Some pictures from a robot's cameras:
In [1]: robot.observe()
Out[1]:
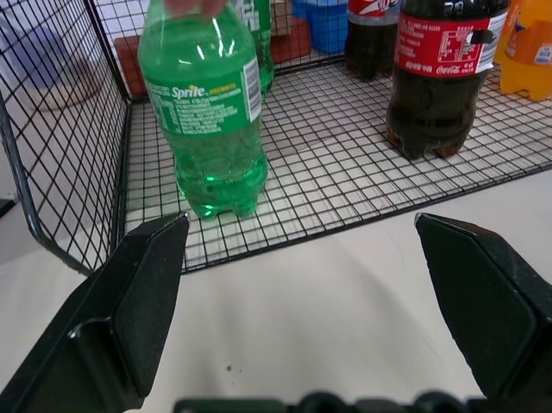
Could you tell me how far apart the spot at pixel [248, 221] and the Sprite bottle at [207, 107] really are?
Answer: About 8.8 cm.
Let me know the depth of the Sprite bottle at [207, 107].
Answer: About 17.1 cm.
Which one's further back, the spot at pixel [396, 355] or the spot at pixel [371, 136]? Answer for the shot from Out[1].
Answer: The spot at pixel [371, 136].
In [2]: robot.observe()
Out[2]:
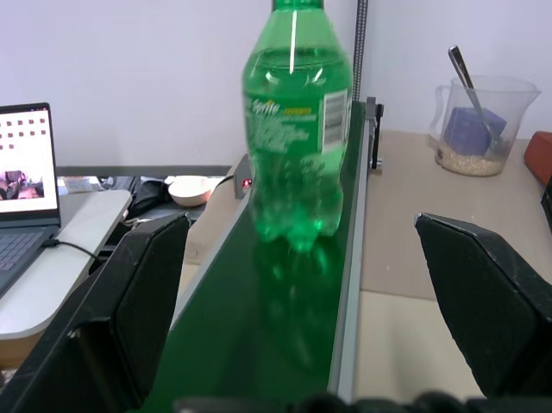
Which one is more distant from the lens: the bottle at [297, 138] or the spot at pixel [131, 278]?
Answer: The bottle at [297, 138].
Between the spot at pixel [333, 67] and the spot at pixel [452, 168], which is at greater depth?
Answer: The spot at pixel [452, 168].
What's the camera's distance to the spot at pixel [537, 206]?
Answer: About 39.7 cm.
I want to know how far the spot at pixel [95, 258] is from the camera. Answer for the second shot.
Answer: About 55.8 cm.
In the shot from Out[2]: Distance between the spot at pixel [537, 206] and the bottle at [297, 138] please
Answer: About 36.6 cm.
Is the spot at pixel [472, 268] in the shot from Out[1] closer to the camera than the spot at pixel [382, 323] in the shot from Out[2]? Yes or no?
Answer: Yes.
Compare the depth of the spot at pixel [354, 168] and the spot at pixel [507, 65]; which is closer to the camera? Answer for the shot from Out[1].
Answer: The spot at pixel [354, 168].
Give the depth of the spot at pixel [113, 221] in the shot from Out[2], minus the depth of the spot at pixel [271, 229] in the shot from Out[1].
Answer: 46.2 cm.
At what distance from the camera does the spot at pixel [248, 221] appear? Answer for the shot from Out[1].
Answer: About 23.3 cm.
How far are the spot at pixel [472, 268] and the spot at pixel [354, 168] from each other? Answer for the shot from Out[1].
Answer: About 19.3 cm.
